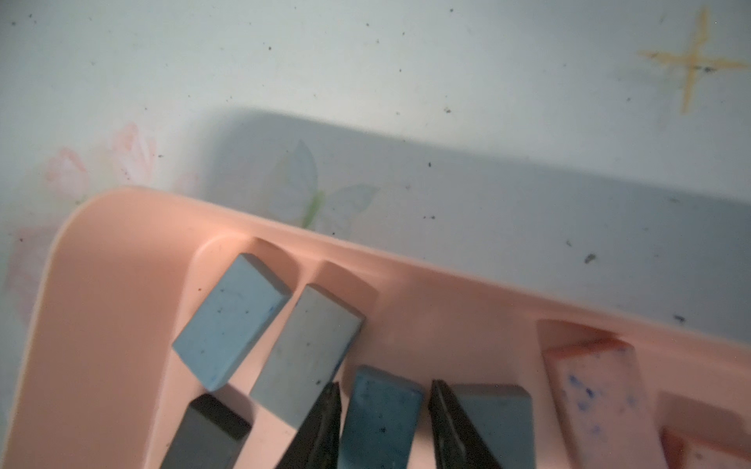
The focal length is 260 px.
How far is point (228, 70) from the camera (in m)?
0.125
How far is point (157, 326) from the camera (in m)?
0.111
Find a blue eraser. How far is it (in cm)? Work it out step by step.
Pixel: (246, 300)
Edge pixels: (203, 302), (256, 341)
Apparent size = √((256 - 203)² + (341 - 302)²) = 66 px
Physical size ≈ 2.6 cm
Depth = focal length · physical size / apparent size = 260 · 2.6 / 66 = 10.2 cm
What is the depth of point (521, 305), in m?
0.098
